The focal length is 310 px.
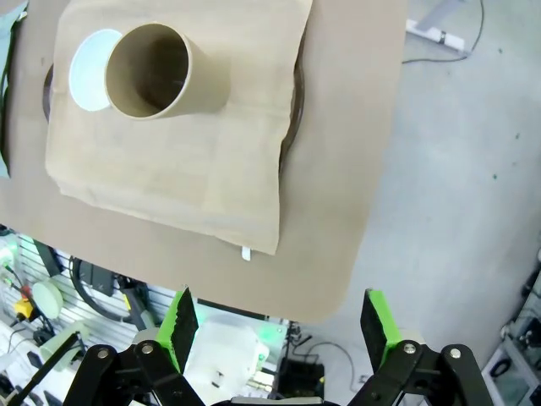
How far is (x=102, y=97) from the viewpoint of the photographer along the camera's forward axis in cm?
34.0

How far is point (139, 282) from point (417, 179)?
1157 mm

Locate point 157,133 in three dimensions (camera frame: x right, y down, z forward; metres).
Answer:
(-0.160, -0.106, 0.393)

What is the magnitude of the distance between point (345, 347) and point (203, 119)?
1507 mm

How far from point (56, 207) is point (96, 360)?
51.7 centimetres

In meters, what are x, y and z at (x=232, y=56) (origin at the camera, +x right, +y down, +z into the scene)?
(-0.054, -0.196, 0.355)

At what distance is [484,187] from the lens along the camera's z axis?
3.918 feet

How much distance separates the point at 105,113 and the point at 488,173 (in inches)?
57.91

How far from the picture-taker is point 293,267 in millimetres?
433

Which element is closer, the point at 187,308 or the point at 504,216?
the point at 187,308

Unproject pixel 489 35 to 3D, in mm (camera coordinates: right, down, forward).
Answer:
(998, -806, 996)

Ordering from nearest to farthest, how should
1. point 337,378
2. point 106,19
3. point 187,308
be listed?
point 187,308, point 106,19, point 337,378

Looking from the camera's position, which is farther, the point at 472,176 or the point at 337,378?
the point at 337,378

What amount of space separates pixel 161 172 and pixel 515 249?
5.443 feet

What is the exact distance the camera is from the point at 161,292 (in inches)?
25.76

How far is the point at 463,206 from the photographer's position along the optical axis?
123.7 centimetres

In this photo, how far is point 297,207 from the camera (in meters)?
0.406

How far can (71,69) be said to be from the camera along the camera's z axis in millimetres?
333

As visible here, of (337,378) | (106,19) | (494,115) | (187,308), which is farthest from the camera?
(337,378)

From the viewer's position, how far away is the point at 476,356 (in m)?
1.438

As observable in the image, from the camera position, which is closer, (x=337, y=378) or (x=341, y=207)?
(x=341, y=207)

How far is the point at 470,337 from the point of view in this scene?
1.406 meters

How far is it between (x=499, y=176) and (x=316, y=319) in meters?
1.268
